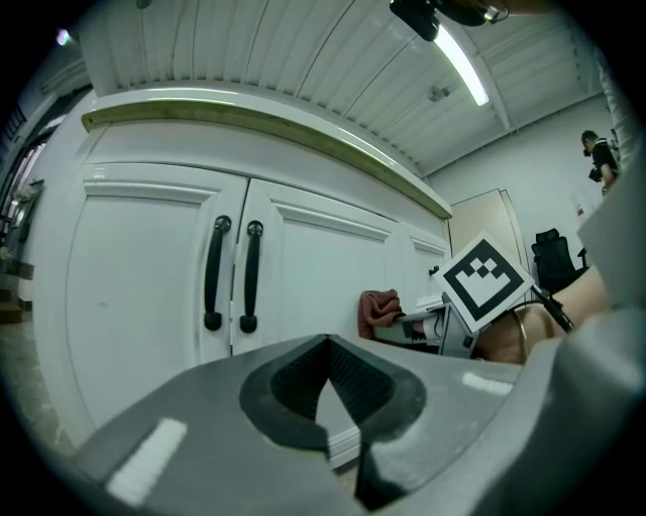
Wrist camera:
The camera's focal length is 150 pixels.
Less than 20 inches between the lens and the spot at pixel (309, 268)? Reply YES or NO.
YES
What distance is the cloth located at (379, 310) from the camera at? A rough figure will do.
8 inches
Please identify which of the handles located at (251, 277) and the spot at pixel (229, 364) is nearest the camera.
the spot at pixel (229, 364)
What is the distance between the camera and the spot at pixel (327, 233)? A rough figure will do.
9 inches
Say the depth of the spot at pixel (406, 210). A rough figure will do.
13 inches
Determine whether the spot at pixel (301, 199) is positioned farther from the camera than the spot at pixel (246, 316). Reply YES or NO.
YES
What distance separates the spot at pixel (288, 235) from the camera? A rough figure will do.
8 inches
